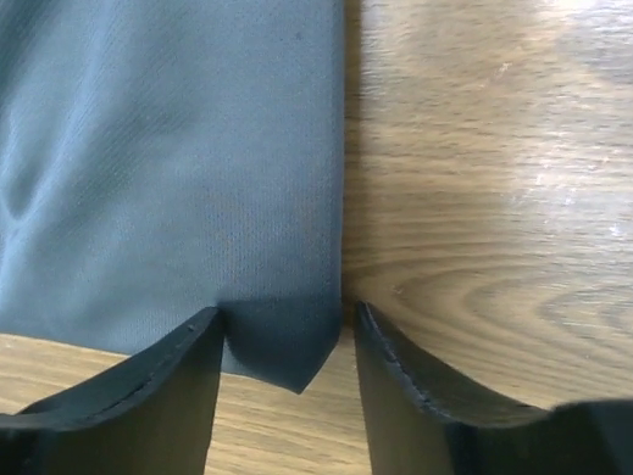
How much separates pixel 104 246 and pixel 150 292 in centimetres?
2.3

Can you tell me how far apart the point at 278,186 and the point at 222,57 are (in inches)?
1.45

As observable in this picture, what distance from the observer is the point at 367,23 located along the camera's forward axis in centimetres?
11.8

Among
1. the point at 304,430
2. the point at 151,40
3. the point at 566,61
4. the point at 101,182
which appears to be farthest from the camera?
the point at 304,430

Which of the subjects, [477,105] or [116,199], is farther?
[116,199]

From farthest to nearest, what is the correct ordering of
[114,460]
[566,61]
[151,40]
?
1. [151,40]
2. [566,61]
3. [114,460]

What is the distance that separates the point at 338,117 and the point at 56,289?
124mm

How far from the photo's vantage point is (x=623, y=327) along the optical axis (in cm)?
12.7

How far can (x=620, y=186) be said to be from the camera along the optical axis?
0.378ft

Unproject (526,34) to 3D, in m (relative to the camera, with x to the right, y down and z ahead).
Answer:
(0.047, -0.045, 0.109)

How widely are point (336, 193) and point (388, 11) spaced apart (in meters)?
0.046

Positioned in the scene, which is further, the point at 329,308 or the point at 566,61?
the point at 329,308

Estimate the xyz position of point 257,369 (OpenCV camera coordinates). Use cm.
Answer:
(-1.9, 4.4, 15.7)

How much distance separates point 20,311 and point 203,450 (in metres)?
0.115

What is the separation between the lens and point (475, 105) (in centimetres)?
11.8

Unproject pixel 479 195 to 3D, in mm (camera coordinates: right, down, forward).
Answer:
(42, -11, 126)

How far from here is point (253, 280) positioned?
0.143 metres

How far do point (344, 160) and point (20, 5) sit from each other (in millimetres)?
106

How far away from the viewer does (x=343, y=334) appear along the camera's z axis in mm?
155

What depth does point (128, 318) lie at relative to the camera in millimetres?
169

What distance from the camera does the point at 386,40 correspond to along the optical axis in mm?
118

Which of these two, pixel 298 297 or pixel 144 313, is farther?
pixel 144 313

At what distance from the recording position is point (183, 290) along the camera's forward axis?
0.506 ft
